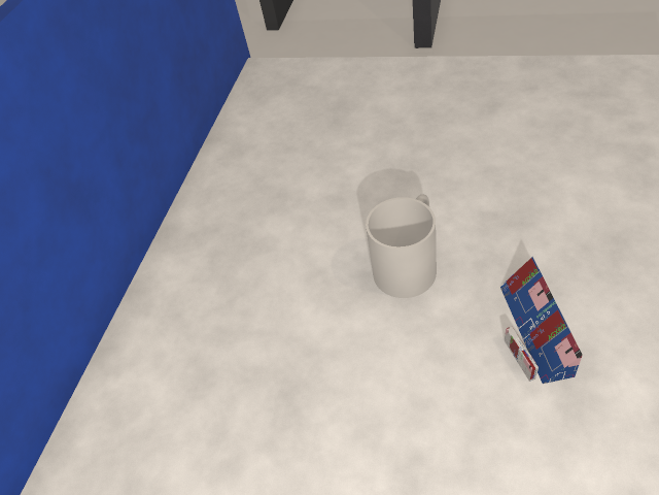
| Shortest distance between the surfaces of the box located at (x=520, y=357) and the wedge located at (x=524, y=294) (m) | 0.005 meters |
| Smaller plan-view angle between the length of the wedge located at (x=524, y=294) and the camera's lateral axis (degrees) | 81° |
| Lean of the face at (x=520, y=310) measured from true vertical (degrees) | 37° |
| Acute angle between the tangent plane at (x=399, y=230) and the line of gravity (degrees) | 0° |
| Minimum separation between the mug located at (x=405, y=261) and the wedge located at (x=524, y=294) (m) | 0.078 meters |
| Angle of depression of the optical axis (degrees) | 49° |
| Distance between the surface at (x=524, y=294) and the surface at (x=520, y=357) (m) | 0.080 meters |
